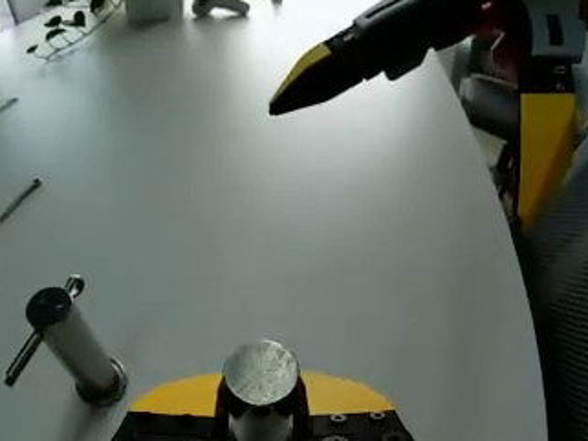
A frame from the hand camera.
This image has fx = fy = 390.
For this image, is the spot at pixel column 33, row 96 less than 36in away from the camera? Yep
Figure out whether the spot at pixel column 119, row 343 or the spot at pixel column 248, row 421 is nearer the camera. Reply in plain English. The spot at pixel column 248, row 421, by the look of it.
From where the camera stands, is the spot at pixel column 138, row 416 or the spot at pixel column 57, row 68 closer? Answer in a sentence. The spot at pixel column 138, row 416 is closest.
Please tell me the depth of the spot at pixel column 266, row 194 as seen from the camera. Tell me briefly. 10.8in, roughly.
